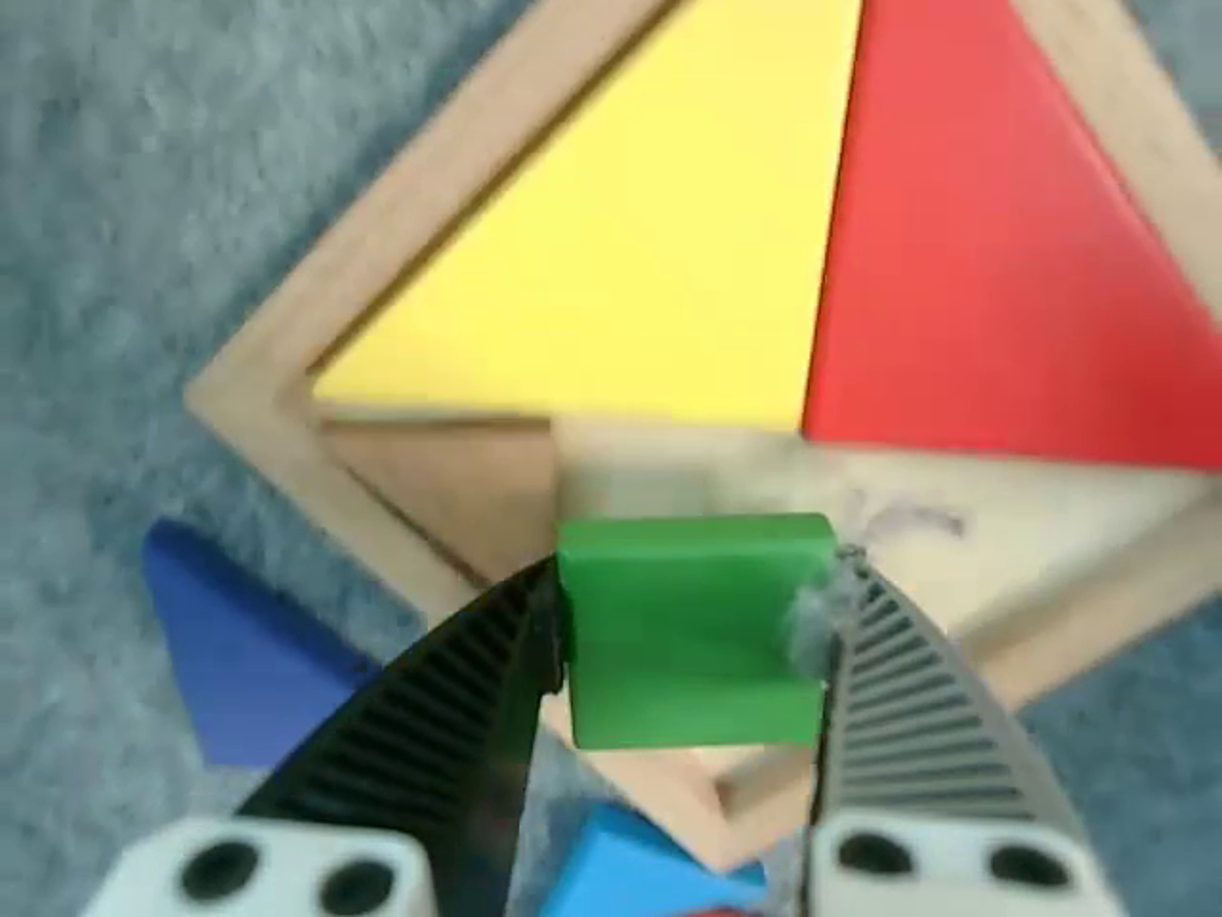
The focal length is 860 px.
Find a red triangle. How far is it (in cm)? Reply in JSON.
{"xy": [1012, 310], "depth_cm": 11.1}
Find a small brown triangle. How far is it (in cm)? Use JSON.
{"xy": [472, 482], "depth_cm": 12.7}
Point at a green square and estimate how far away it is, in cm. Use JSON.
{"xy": [680, 602], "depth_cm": 11.8}
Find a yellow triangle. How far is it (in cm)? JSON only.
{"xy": [634, 277], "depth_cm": 11.2}
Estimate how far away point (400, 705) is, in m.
0.10
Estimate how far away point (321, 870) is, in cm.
7.1
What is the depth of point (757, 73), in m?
0.10
